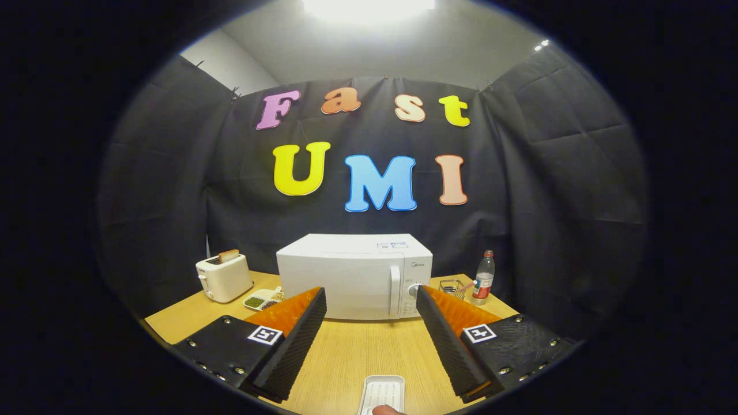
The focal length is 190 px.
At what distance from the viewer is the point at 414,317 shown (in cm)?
45.3

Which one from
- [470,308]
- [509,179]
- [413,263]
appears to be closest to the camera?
[470,308]

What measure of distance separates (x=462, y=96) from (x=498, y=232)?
37.58 inches

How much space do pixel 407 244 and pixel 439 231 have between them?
17.18 inches

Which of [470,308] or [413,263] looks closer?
[470,308]

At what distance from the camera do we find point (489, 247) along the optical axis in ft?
2.677

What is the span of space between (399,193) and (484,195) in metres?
0.435

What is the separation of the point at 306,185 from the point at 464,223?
81.3cm

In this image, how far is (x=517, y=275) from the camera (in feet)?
2.140

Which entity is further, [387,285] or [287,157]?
[287,157]

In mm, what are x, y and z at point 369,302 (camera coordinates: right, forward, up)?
(-12, 431, -253)

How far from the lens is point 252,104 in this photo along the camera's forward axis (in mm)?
838

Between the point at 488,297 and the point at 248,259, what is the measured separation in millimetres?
1093

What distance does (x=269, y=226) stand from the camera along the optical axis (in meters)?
0.845

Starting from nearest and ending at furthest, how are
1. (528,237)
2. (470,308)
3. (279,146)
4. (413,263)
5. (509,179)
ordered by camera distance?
(470,308) → (413,263) → (528,237) → (509,179) → (279,146)

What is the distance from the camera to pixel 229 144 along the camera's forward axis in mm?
807

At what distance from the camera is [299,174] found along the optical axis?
2.860 ft

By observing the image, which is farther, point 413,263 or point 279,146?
point 279,146

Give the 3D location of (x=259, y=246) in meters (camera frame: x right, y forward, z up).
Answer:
(-0.592, 0.829, -0.185)

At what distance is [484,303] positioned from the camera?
462 mm

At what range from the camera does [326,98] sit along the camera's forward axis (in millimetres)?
880

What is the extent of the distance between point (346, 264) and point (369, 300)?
4.92 inches

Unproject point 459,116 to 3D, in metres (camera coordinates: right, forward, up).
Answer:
(0.489, 0.864, 0.652)
